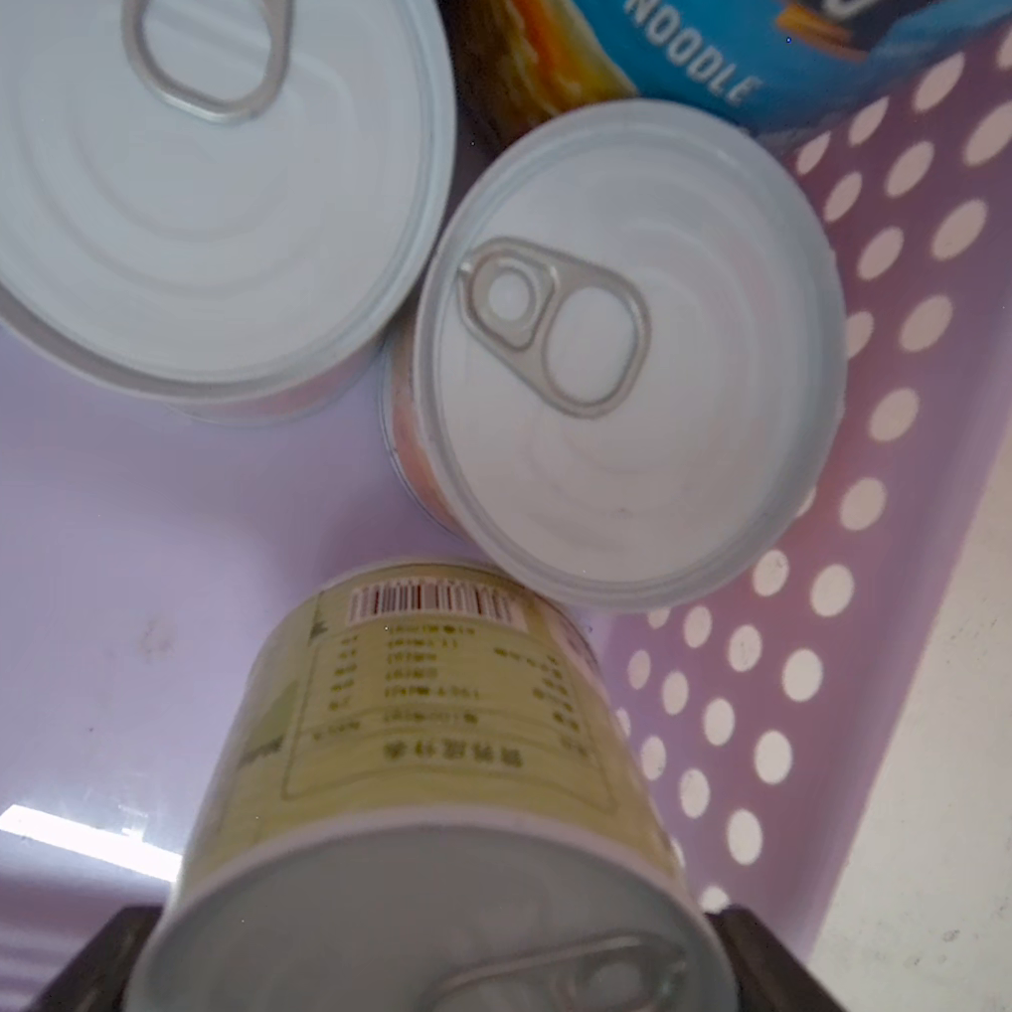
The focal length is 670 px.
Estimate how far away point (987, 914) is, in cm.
22.9
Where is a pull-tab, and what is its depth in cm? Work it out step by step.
Pixel: (542, 267)
Edge pixels: (482, 244), (634, 384)
Apparent size = √((634 - 482)² + (384 - 244)²) = 207 px
Physical size ≈ 3.2 cm
Distance = focal length × physical size / apparent size = 670 × 3.2 / 207 = 10.4 cm
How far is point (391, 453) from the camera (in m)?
0.163
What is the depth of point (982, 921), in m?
0.229
